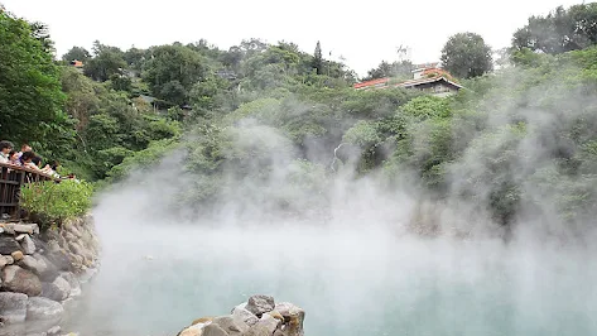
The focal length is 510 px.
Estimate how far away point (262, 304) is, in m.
5.344
